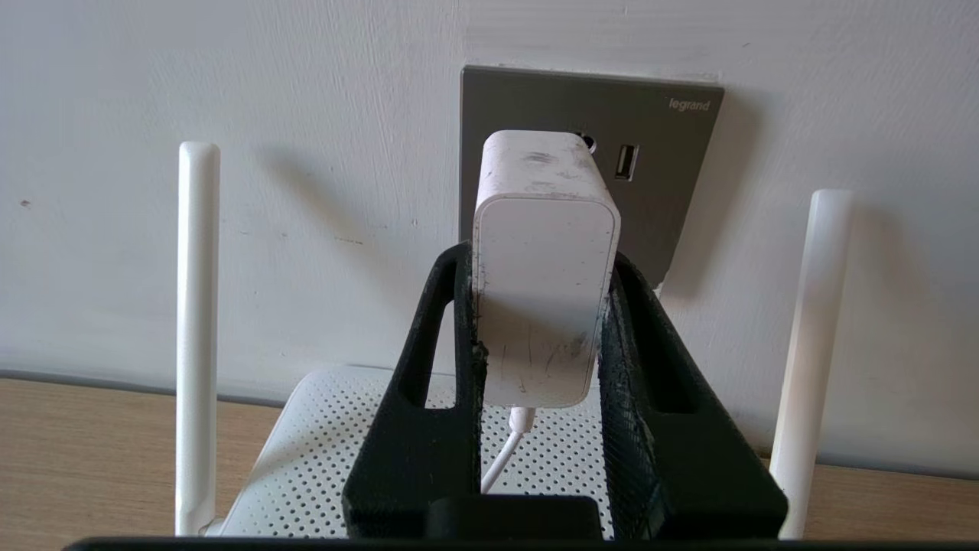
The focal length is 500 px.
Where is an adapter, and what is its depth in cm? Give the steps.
Location: (544, 268)
Edge pixels: (473, 265), (609, 273)
Size in the image = √((609 - 473)² + (273 - 265)²) = 136 px
True size ≈ 2.9 cm
Depth = focal length × true size / size in the image = 500 × 2.9 / 136 = 10.7 cm
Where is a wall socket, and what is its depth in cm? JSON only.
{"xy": [672, 161], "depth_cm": 17.3}
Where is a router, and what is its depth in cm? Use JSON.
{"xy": [321, 458], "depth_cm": 21.3}
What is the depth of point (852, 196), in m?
0.173
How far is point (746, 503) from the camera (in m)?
0.065
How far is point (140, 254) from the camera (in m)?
0.218
